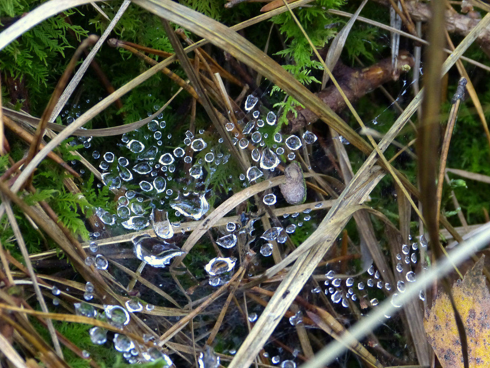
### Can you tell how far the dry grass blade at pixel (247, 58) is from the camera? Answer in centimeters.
10.5 centimeters

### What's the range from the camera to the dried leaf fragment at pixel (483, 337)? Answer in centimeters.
11.5 centimeters

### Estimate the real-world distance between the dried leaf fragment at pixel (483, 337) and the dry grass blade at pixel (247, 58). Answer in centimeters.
7.7 centimeters

